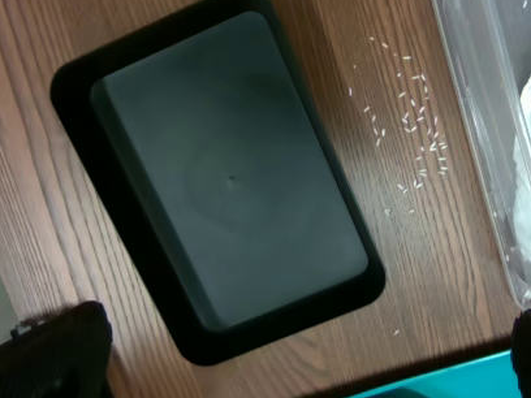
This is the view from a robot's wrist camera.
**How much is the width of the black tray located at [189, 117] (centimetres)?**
approx. 19.1 centimetres

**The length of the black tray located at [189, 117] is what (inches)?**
approx. 11.3 inches

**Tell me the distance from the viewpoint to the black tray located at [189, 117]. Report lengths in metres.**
approx. 0.365 metres

